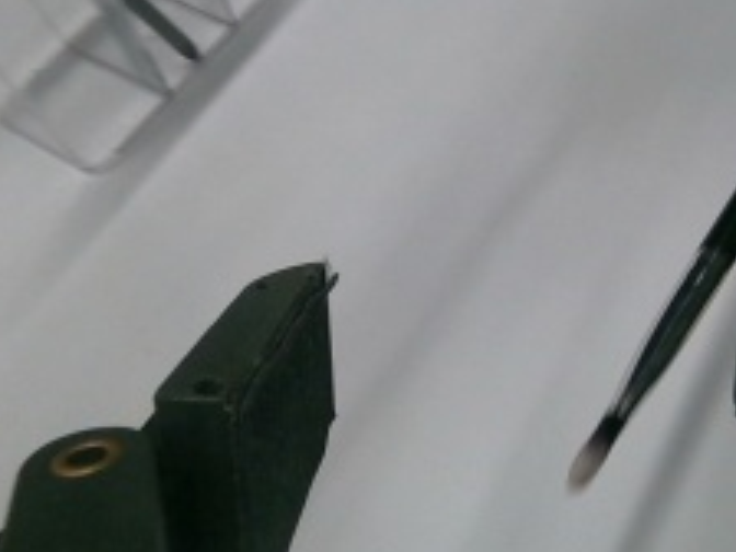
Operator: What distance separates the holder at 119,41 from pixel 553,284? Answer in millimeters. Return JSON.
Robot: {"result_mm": 172}
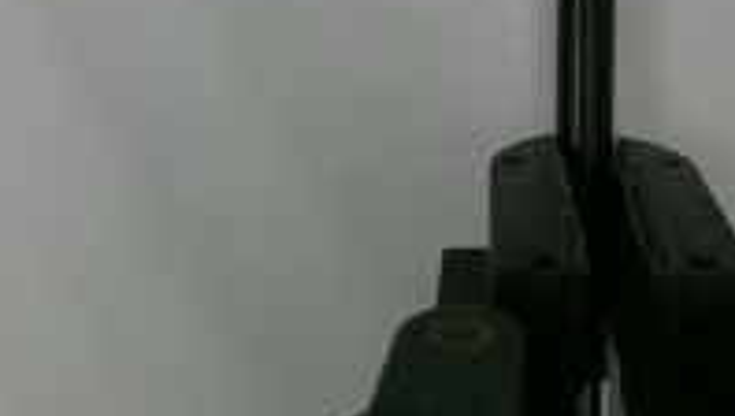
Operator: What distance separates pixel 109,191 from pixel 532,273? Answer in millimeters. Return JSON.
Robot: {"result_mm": 74}
